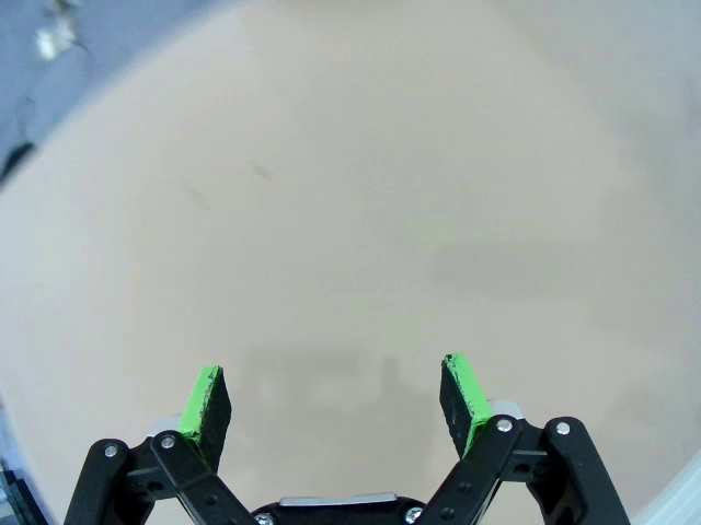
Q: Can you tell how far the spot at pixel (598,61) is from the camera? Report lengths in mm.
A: 281 millimetres
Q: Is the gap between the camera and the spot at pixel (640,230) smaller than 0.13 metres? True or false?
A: false
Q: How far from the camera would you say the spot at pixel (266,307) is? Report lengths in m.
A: 0.275 metres
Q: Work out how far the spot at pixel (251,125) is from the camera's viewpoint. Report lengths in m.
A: 0.295 metres
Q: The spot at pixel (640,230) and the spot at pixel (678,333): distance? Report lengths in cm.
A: 9.4 centimetres
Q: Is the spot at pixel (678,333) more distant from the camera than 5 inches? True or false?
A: true
